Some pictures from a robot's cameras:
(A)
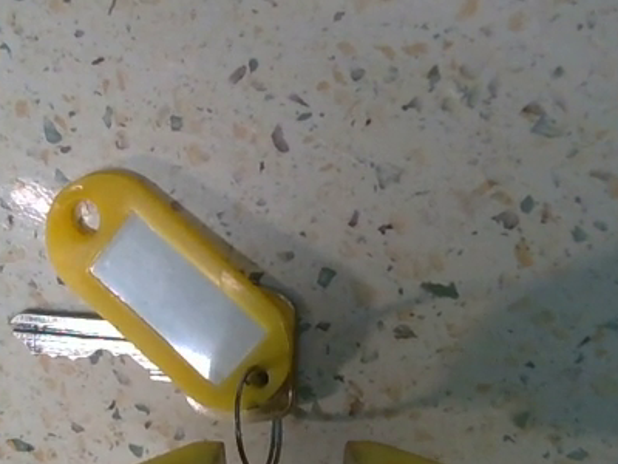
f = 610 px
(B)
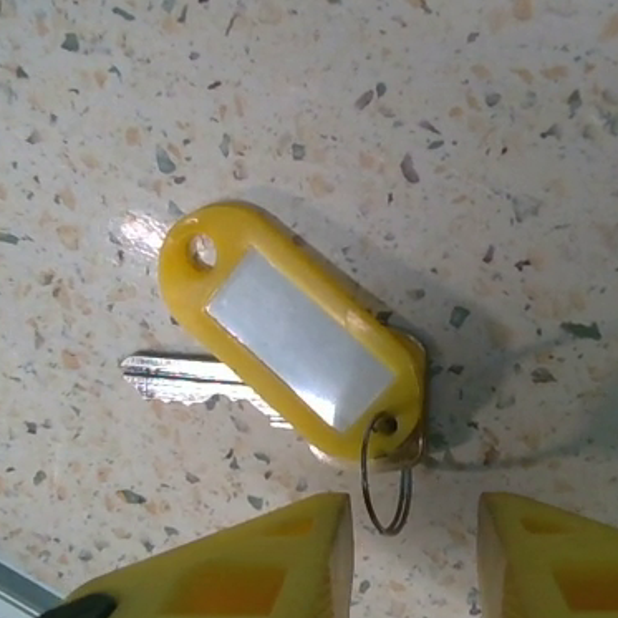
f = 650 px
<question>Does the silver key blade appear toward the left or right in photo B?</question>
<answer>left</answer>
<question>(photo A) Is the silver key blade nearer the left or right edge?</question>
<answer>left</answer>
